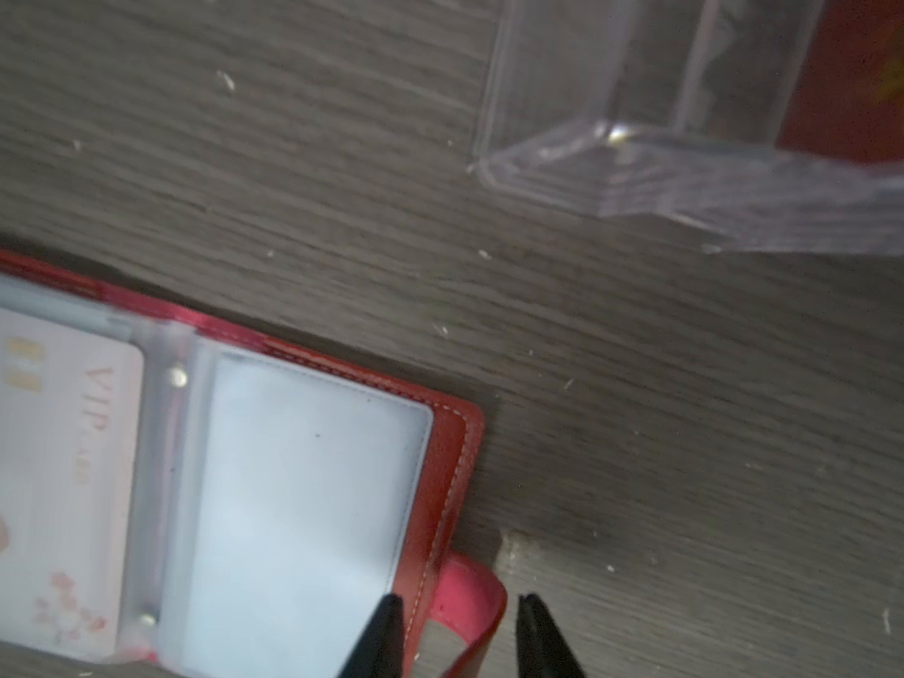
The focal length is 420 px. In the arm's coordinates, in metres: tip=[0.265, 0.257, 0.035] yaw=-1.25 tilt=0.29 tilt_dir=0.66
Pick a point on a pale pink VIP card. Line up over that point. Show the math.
Pale pink VIP card: pixel (21, 464)
Where the gripper would land: (466, 563)
Offset right in the picture ≈ -0.117 m
Offset up in the picture ≈ 0.026 m
Picture right, in the arm's axes = (cos(yaw), sin(yaw)) = (cos(-1.25), sin(-1.25)) = (0.315, -0.949)
Picture up, in the arm's axes = (-sin(yaw), cos(yaw)) = (0.949, 0.315)
Move = offset right × picture right + offset up × picture up = -0.117 × (0.315, -0.949) + 0.026 × (0.949, 0.315) = (-0.012, 0.119) m
Target = tip + move = (0.265, 0.257) + (-0.012, 0.119) = (0.253, 0.376) m
Distance to move = √((-0.012)² + 0.119²) = 0.120 m
Lined up to begin with (within 0.02 m)? 0.120 ≥ 0.02, so no
